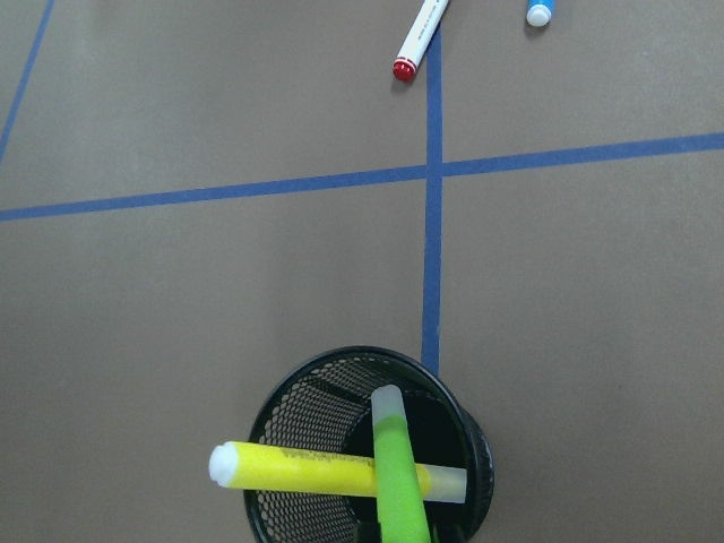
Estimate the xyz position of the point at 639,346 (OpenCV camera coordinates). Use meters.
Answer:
(0.139, 0.039, 0.261)

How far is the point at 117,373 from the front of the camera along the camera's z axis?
353 millimetres

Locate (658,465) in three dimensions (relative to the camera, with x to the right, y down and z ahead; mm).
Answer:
(138, 91, 242)

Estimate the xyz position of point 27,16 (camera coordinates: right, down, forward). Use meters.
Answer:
(-0.349, -0.265, 0.541)

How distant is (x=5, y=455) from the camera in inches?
14.15

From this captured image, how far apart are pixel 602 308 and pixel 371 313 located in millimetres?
126

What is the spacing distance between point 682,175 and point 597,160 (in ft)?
0.144

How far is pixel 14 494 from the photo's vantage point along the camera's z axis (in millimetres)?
347

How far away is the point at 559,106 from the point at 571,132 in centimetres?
2.0

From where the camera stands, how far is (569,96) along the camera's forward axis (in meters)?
0.319

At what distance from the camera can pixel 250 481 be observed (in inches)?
6.89

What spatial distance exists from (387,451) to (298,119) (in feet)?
0.856

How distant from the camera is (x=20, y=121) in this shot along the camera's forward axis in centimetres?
48.3

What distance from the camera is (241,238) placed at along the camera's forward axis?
0.359 metres

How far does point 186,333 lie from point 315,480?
193 mm

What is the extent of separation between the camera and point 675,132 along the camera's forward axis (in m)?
0.291

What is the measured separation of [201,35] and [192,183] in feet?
0.479

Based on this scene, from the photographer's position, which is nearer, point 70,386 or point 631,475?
point 631,475

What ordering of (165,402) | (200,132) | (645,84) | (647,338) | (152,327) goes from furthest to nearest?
(200,132) → (152,327) → (165,402) → (645,84) → (647,338)

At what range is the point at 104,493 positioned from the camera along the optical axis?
0.326 meters

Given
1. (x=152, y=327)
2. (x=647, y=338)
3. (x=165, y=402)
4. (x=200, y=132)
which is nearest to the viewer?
(x=647, y=338)

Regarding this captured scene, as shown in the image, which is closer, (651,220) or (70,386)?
(651,220)

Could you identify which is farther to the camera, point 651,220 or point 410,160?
point 410,160
